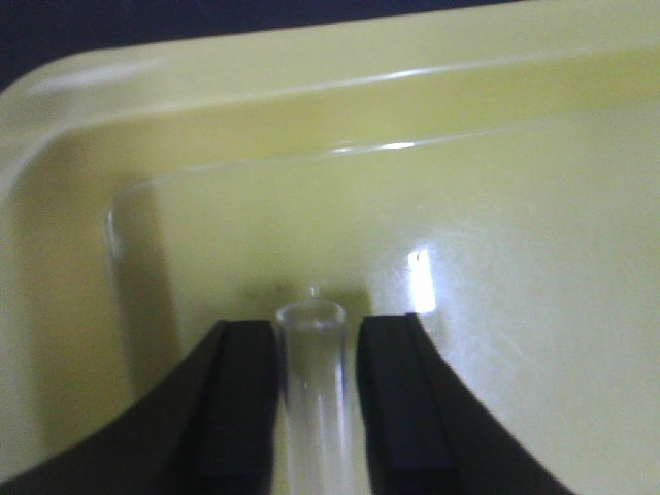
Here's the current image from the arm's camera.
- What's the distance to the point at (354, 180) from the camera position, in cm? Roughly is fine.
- Around 15 centimeters.
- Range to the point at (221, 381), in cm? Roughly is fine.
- Around 9 centimeters.
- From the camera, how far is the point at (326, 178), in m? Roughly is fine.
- Around 0.15 meters.
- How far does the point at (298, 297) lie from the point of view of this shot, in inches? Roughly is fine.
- Around 6 inches.
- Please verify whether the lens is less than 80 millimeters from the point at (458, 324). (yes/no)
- No.
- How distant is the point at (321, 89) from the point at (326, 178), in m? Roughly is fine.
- Around 0.04 meters.
